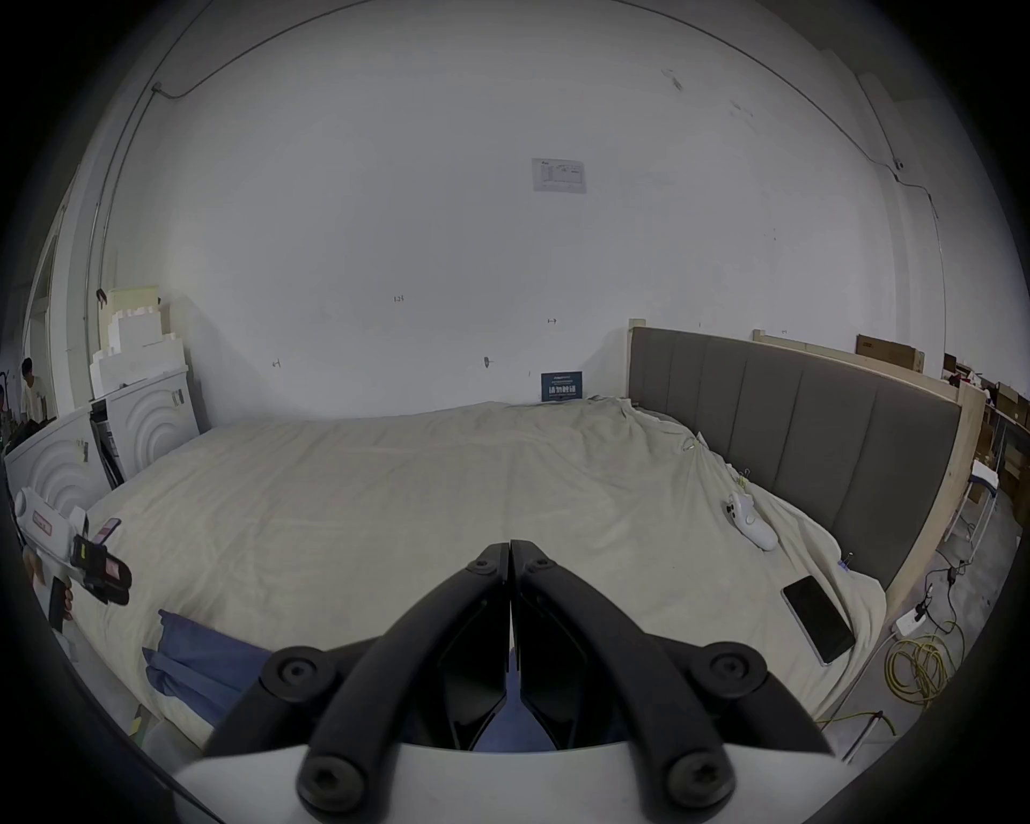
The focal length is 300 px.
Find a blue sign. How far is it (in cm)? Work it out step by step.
Position in the image: (556, 384)
Edges: (541, 387), (582, 385)
Size in pixels = √((582 - 541)² + (387 - 385)²) = 41 px
True size ≈ 17.5 cm
Depth = focal length · true size / size in pixels = 300 · 17.5 / 41 = 128.0 cm
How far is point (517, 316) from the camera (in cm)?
116.5
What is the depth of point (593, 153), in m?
0.97
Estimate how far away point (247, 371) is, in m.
1.08
